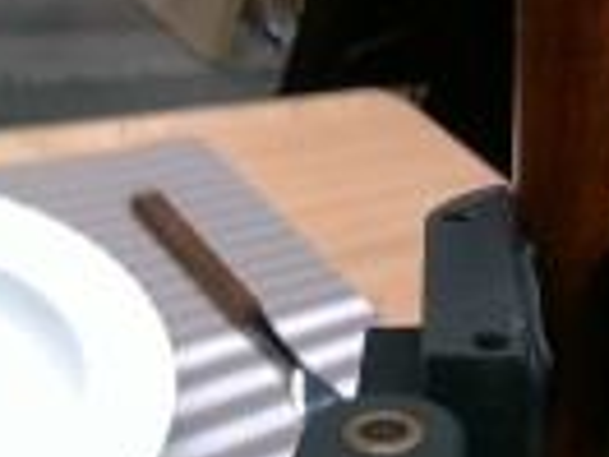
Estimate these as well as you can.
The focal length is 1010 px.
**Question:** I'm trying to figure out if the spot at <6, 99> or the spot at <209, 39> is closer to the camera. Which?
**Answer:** The spot at <6, 99>.

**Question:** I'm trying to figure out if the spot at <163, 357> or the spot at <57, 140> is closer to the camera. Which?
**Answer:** The spot at <163, 357>.

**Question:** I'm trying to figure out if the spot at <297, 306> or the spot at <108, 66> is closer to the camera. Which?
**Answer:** The spot at <297, 306>.

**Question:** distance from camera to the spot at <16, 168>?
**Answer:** 21.0 inches.

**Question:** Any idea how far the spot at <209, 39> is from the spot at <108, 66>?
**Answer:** 9.1 inches.

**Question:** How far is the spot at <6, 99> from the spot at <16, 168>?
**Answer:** 53.3 inches.

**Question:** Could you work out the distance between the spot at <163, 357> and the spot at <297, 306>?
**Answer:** 4.5 inches.

